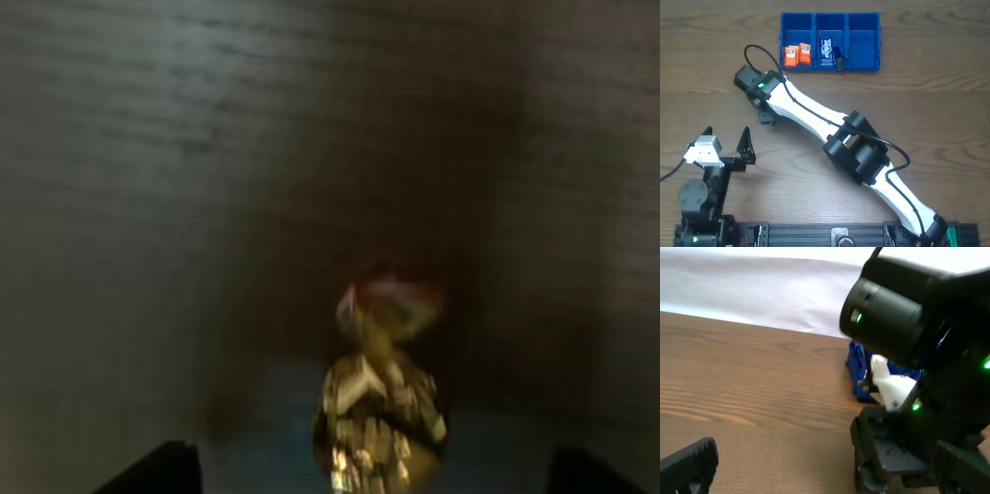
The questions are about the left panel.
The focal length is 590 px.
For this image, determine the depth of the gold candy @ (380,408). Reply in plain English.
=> Along the camera's viewing axis, the gold candy @ (380,408) is 8.9 cm out.
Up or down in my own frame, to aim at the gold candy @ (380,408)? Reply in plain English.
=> In this camera frame, the fingers aim at the gold candy @ (380,408) once they move up.
